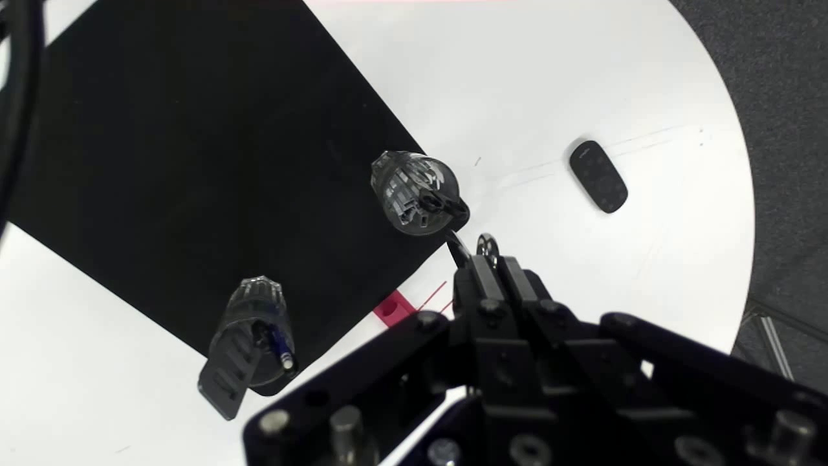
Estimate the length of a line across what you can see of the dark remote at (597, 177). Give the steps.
True size ≈ 4.9 cm
Edge pixels: (584, 186), (614, 166)
Size in pixels = √((614 - 584)² + (186 - 166)²) = 36 px
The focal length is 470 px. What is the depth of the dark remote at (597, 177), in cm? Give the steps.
Depth = focal length × true size / size in pixels = 470 × 4.9 / 36 = 64.0 cm
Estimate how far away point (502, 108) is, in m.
0.579
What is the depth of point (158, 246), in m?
0.519
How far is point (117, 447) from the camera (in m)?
0.586
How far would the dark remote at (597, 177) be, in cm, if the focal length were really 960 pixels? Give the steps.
Depth = focal length × true size / size in pixels = 960 × 4.9 / 36 = 130.7 cm
